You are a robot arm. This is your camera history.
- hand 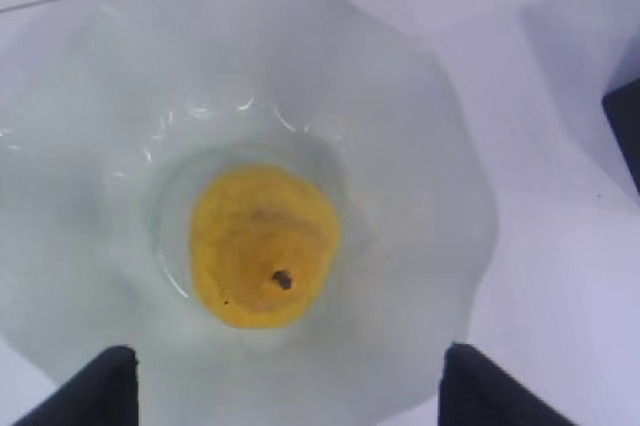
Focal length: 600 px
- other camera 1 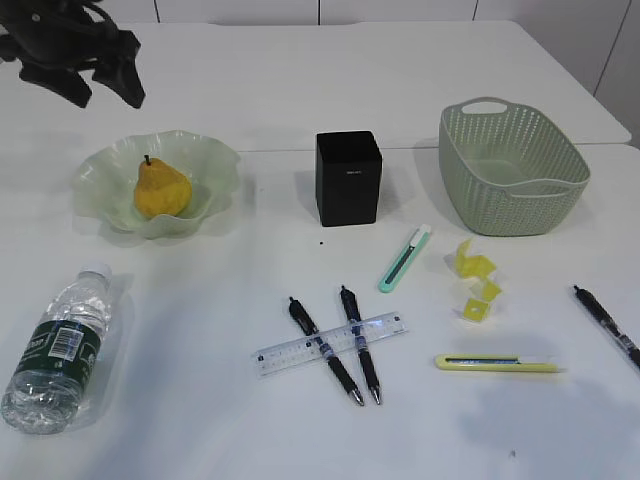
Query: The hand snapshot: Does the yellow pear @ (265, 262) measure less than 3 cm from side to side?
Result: no
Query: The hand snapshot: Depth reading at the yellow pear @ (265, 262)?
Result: 29.4 cm
